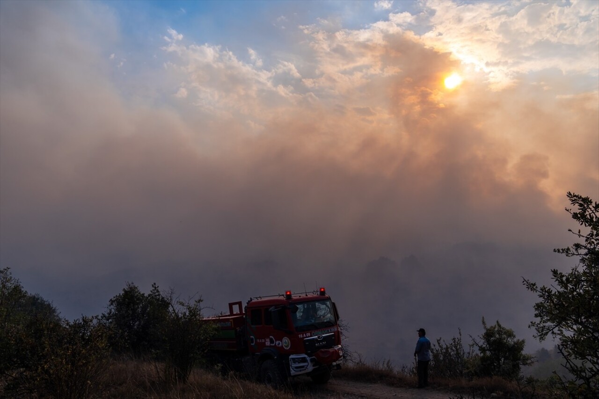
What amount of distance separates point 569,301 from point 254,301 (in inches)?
525

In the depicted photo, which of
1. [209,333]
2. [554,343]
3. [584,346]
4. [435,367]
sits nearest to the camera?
[584,346]

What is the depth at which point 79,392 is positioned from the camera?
25.8 ft

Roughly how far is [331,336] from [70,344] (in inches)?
348

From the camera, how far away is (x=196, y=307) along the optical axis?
40.4 ft

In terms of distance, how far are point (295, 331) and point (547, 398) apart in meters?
7.50

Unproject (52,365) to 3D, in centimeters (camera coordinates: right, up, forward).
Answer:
(-476, -319, 748)

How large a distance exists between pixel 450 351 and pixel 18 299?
54.8 ft

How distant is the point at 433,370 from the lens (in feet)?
50.7

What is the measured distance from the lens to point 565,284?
405cm

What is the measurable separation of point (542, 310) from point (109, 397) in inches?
373

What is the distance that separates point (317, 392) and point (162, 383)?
18.7 ft

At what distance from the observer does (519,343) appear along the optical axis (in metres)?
15.9

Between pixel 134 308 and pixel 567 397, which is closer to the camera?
pixel 567 397

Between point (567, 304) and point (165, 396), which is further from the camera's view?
point (165, 396)

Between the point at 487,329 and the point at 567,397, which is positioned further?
the point at 487,329

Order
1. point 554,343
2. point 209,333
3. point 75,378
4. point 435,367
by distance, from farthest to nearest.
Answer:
point 435,367
point 209,333
point 75,378
point 554,343

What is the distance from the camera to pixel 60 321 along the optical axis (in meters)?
9.05

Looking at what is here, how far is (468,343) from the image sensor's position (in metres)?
18.1

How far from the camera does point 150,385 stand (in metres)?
10.6

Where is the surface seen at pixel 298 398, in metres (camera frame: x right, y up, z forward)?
(-0.03, -5.37, 10.46)

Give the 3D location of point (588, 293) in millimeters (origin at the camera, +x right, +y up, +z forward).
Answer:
(2874, -940, 3861)

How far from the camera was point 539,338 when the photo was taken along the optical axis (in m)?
7.09
